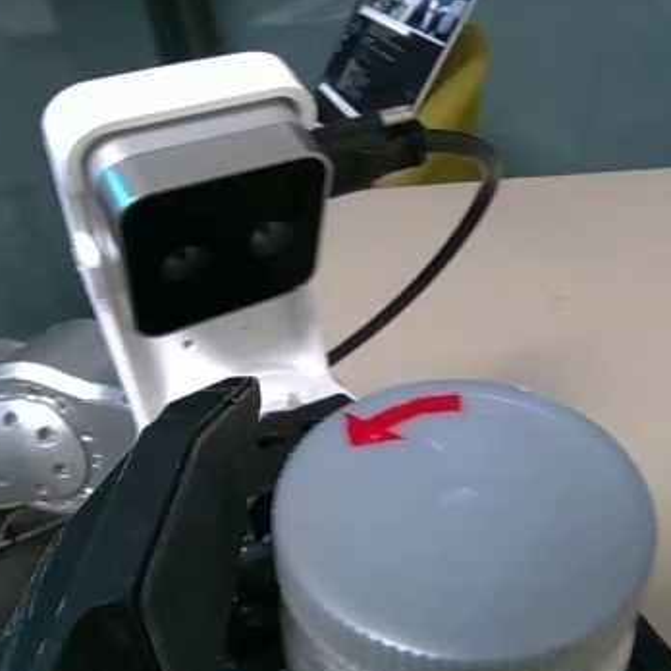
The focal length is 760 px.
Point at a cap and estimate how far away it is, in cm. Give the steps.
Pixel: (459, 523)
Endpoints: (276, 551), (654, 551)
Span in pixels = 654 - 276 = 378 px
Physical span: about 4.8 cm
Distance = focal length * physical span / span in pixels = 760 * 4.8 / 378 = 9.7 cm
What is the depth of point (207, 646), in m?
0.09
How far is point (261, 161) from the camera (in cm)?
14.7
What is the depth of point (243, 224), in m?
0.15
